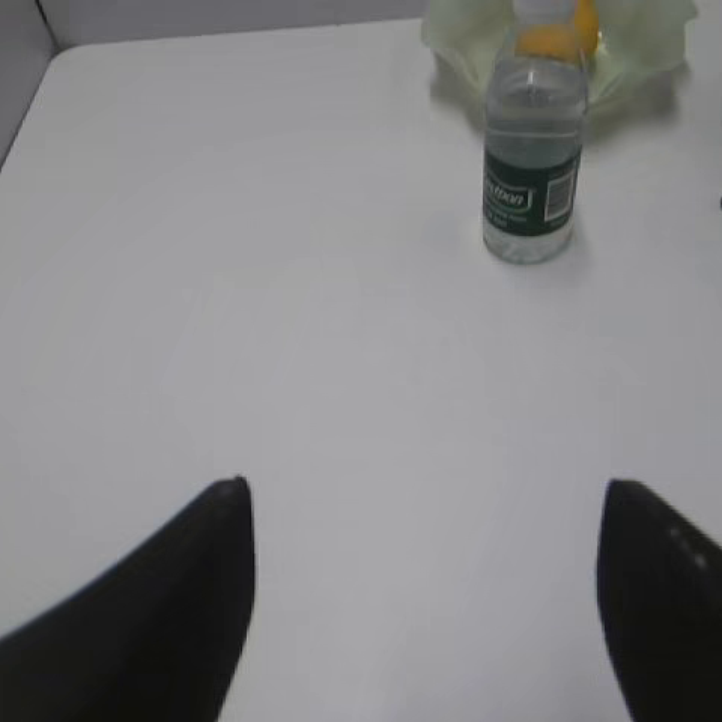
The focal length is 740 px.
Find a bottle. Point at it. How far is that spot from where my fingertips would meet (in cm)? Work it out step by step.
Where the fingertips would meet: pixel (423, 554), depth: about 12.0 cm
Bottle: pixel (537, 83), depth: about 39.4 cm
Forward = object depth - fingertip depth = 39.4 - 12.0 = 27.4 cm
Right of the fingertips: about 6.7 cm
Down from the fingertips: about -16.9 cm
Total distance = sqrt(forward^2 + right^2 + down^2) = sqrt(27.4^2 + 6.7^2 + (-16.9)^2) = 32.9 cm
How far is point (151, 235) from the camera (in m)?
0.510
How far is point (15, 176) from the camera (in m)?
0.557
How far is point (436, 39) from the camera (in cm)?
56.3
